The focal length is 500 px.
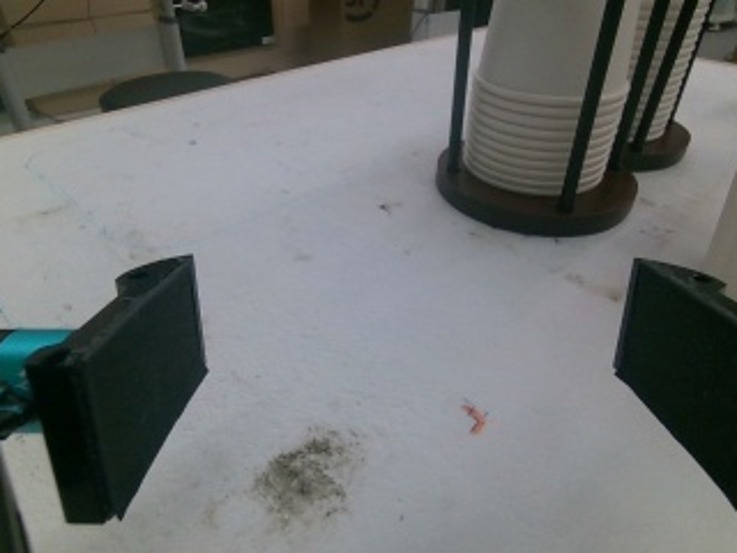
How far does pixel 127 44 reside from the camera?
2158 millimetres

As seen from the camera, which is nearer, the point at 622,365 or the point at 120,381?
the point at 120,381

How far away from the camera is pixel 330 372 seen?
173 millimetres

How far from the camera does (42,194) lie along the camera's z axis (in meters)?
0.278

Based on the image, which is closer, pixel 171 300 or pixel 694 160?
pixel 171 300

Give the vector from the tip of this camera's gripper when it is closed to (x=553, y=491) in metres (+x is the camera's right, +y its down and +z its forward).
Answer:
(0.043, 0.052, 0.025)

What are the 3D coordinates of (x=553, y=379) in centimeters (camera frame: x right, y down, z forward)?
(6.4, 3.5, 17.2)

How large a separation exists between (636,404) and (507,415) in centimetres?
4.3

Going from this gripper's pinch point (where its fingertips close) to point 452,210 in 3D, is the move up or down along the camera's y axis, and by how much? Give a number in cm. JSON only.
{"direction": "up", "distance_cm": 4.2}

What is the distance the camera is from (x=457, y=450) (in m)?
0.149

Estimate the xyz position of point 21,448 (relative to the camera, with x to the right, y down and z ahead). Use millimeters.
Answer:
(-100, 50, 142)

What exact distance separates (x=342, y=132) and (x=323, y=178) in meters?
0.078

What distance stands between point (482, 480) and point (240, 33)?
107.63 inches

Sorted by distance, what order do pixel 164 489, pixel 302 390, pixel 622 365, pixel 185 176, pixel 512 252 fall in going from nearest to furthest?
pixel 622 365 < pixel 164 489 < pixel 302 390 < pixel 512 252 < pixel 185 176

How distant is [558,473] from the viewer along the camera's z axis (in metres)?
0.143

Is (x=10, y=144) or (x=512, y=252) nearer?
(x=512, y=252)

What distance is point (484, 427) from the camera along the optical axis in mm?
156

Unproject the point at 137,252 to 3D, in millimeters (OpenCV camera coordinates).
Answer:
(-108, -11, 232)

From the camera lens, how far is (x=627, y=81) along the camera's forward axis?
24.5cm

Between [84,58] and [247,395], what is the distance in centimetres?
239.9

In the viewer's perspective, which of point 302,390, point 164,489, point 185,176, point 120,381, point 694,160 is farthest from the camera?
point 694,160

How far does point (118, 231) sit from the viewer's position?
24.6 cm

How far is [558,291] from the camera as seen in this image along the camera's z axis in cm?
21.2

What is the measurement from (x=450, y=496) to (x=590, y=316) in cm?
10.1

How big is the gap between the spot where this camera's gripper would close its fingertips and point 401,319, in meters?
0.083

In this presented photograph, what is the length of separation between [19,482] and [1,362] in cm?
8.6

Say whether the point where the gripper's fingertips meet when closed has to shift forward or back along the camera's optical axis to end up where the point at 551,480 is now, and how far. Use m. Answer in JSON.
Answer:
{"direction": "forward", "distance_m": 0.028}
